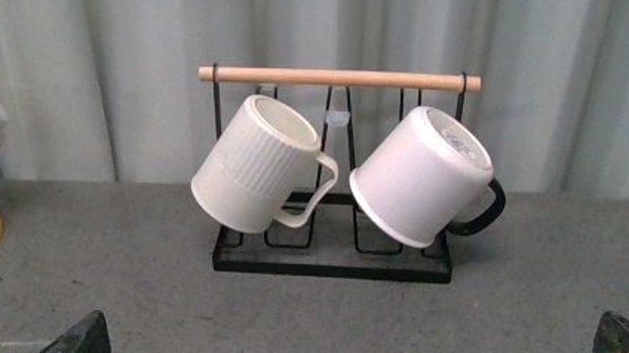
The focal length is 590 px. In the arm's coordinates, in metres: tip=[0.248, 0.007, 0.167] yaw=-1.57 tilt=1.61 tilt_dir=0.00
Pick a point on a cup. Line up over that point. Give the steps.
Cup: pixel (266, 150)
Going straight down, the gripper lands: below the picture
Offset right in the picture ≈ -0.033 m
Offset up in the picture ≈ 0.359 m
Picture right, in the arm's axes = (cos(yaw), sin(yaw)) = (cos(-1.57), sin(-1.57)) = (0.001, -1.000)
Picture up, in the arm's axes = (-sin(yaw), cos(yaw)) = (1.000, 0.001)
Move = offset right × picture right + offset up × picture up = -0.033 × (0.001, -1.000) + 0.359 × (1.000, 0.001) = (0.359, 0.033) m
Goal = tip + move = (0.248, 0.007) + (0.359, 0.033) = (0.607, 0.040) m
Length of the move = √(0.359² + 0.033²) = 0.361 m
Already lined up (within 0.02 m)? 0.361 ≥ 0.02, so no
